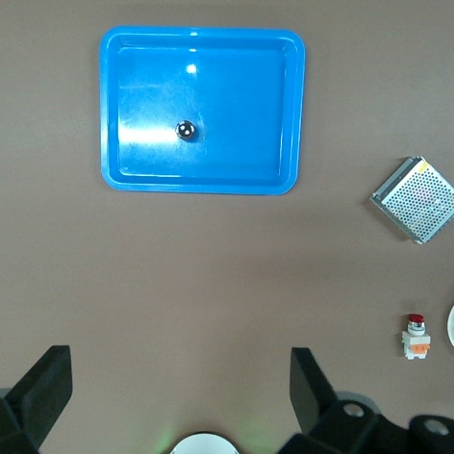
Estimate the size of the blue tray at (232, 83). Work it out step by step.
True span ≈ 33.4 cm
Opposite edges: (101, 108), (301, 112)
Apparent span = √((301 − 101)² + (112 − 108)²) = 200 px
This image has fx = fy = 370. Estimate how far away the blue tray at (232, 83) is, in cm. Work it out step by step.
Depth = focal length × true span ÷ apparent span = 370 × 33.4 ÷ 200 = 61.8 cm
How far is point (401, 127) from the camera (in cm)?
64.3
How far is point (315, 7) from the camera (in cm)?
61.2
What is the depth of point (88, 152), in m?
0.66
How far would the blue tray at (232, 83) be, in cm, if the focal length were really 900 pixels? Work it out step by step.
Depth = focal length × true span ÷ apparent span = 900 × 33.4 ÷ 200 = 150.3 cm
